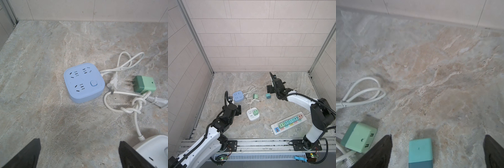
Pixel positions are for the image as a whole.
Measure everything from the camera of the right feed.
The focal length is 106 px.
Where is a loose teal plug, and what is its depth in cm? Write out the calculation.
Location: (420, 150)
Edge pixels: (408, 152), (432, 152)
Size in pixels = 432 − 408 = 24 px
Actual size ≈ 4.2 cm
Depth = focal length × actual size ÷ size in pixels = 106 × 4.2 ÷ 24 = 18.6 cm
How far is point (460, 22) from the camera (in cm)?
37.1
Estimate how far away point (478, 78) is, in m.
0.268
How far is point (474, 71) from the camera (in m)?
0.275
